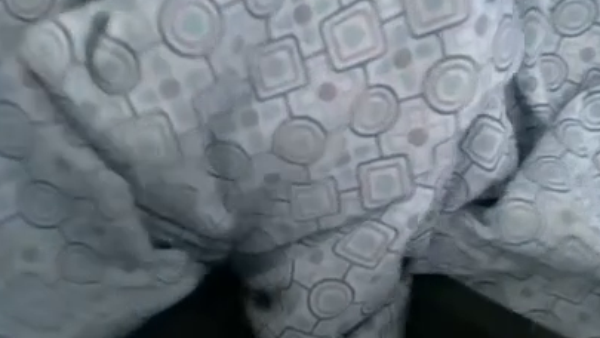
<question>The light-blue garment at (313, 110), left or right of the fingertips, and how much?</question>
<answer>Left 0.4 centimeters.</answer>
